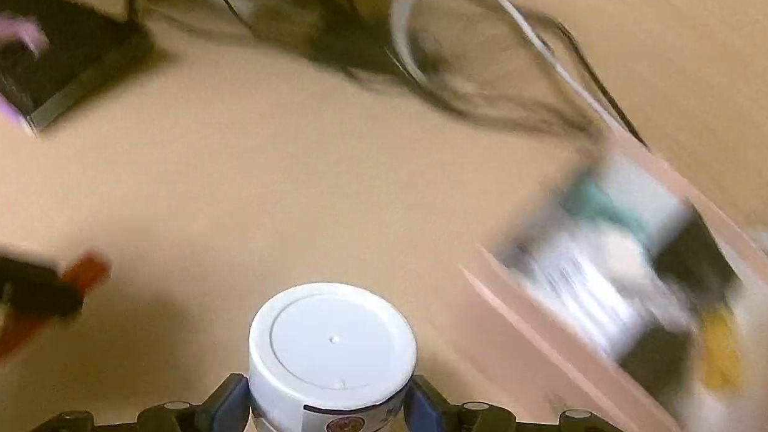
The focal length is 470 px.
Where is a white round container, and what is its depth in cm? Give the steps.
Position in the image: (329, 349)
Edges: (249, 374), (411, 374)
Span in the image = 411 - 249 = 162 px
Actual span: about 4.4 cm
Distance = focal length * actual span / span in the image = 470 * 4.4 / 162 = 12.8 cm
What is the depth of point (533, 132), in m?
0.372
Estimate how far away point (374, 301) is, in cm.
14.2
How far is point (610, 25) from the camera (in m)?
0.285
